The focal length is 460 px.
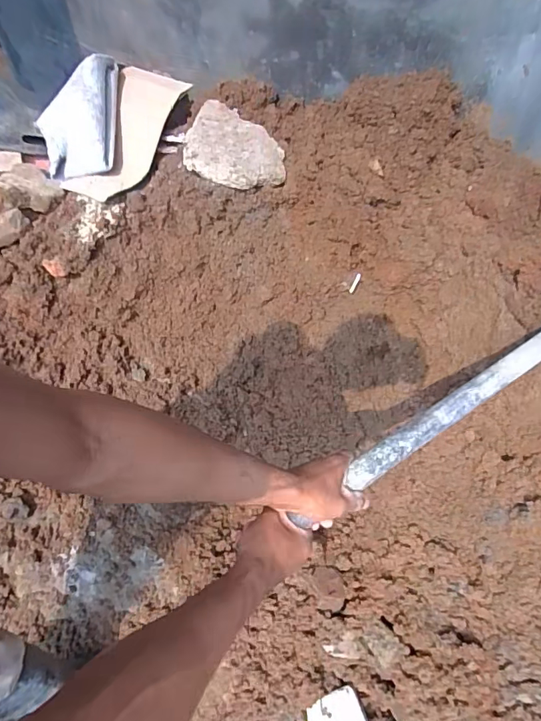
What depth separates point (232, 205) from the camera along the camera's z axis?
44.73 inches

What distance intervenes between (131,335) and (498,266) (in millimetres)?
937

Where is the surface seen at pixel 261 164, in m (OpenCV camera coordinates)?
(-0.021, -0.452, 1.070)

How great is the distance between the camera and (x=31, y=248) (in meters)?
1.174

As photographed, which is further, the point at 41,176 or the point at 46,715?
the point at 41,176

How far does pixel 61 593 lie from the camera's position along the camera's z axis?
3.623ft

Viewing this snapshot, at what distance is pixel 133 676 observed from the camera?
0.352 meters

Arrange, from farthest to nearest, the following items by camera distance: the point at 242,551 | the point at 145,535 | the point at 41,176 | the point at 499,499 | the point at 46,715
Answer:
the point at 41,176 > the point at 145,535 > the point at 499,499 > the point at 242,551 > the point at 46,715

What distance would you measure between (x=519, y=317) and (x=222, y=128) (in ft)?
2.605

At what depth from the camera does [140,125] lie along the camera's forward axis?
1.208 m

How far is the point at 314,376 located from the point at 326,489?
0.638 m

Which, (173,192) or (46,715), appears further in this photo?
(173,192)

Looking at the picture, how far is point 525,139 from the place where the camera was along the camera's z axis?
0.981 meters

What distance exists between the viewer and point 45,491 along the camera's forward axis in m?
1.209

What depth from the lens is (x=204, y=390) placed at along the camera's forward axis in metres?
1.274

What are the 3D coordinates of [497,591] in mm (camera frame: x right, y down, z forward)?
(430, 438, 881)

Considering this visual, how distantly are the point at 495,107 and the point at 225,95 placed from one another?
64.7 centimetres

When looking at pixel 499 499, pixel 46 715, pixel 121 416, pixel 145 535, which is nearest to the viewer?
pixel 46 715

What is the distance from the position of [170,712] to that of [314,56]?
1237mm

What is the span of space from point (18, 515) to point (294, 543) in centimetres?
89.6

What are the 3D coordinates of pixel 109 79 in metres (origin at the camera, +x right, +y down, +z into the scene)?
(-0.391, -0.683, 1.126)

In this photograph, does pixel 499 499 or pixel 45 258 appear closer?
pixel 499 499

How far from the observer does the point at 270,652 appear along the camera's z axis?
91.5 cm
